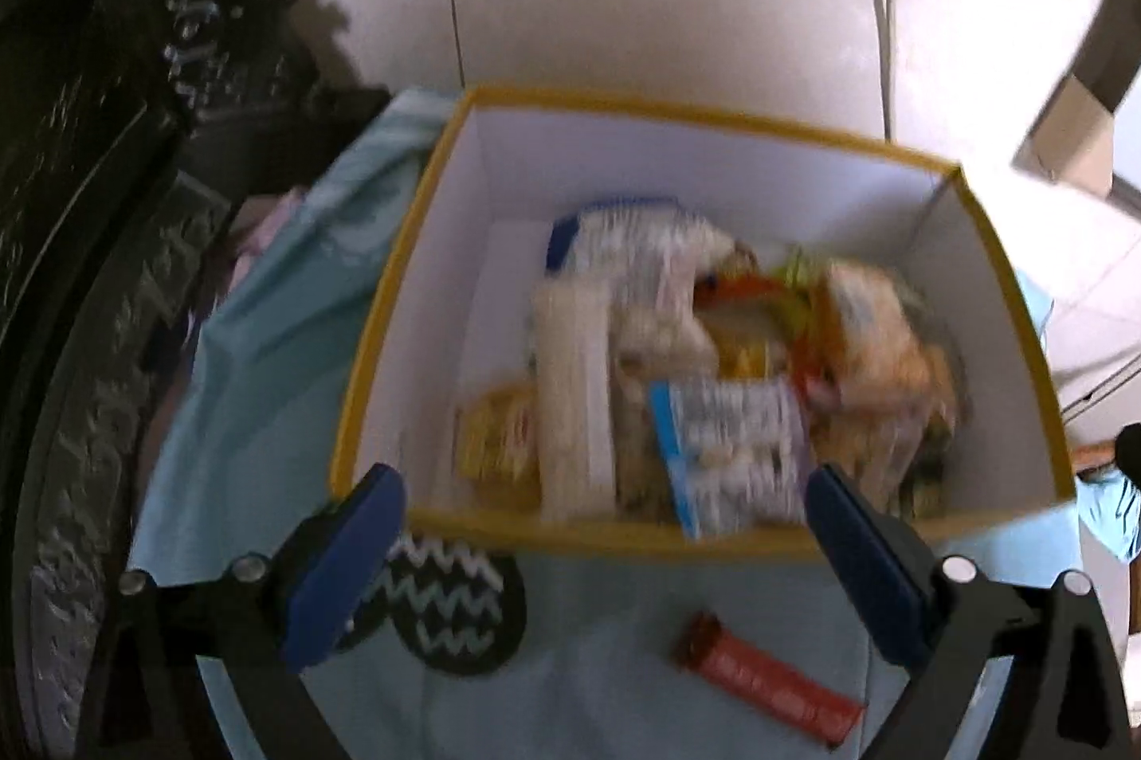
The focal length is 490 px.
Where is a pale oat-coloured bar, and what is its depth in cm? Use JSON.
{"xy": [574, 402], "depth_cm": 19.1}
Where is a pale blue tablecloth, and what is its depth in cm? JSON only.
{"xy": [590, 737], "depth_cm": 19.0}
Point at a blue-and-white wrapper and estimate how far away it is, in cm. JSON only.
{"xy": [729, 450], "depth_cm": 19.6}
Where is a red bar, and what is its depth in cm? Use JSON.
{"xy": [765, 677], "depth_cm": 19.8}
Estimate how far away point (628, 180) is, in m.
0.306
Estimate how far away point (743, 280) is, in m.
0.294
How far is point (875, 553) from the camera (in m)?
0.074
